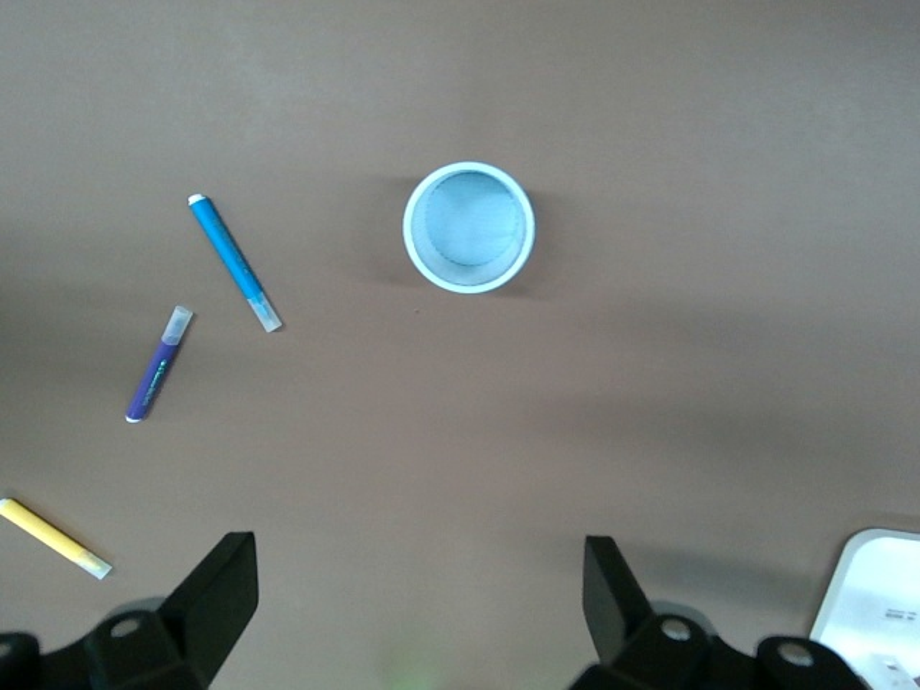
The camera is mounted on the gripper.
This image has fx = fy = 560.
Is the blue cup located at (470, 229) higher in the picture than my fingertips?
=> Yes.
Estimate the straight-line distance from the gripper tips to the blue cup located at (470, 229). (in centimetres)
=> 35.4 cm.
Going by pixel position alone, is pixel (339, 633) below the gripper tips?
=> Yes.
